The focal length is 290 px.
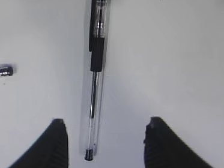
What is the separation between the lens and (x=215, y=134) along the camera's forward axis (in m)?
0.266

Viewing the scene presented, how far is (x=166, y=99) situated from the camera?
0.856 feet

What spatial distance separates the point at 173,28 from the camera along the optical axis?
245 mm

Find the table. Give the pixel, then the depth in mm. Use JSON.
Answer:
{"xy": [202, 82], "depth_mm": 256}

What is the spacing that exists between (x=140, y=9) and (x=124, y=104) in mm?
84

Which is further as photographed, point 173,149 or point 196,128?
point 196,128

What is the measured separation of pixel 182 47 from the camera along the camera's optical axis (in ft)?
0.817

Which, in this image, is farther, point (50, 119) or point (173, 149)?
point (50, 119)

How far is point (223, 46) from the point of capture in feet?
0.811

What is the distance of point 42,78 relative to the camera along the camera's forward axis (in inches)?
10.29

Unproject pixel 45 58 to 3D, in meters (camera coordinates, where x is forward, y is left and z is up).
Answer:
(0.257, 0.059, 0.022)

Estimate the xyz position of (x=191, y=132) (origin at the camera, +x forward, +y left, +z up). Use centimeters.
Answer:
(26.7, -7.1, -4.3)

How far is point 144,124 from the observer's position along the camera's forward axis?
268mm

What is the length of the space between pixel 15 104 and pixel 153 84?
126 millimetres

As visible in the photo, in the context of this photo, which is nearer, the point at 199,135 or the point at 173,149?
the point at 173,149

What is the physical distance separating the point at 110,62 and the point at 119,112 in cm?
4.6

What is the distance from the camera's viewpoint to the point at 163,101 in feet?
0.858
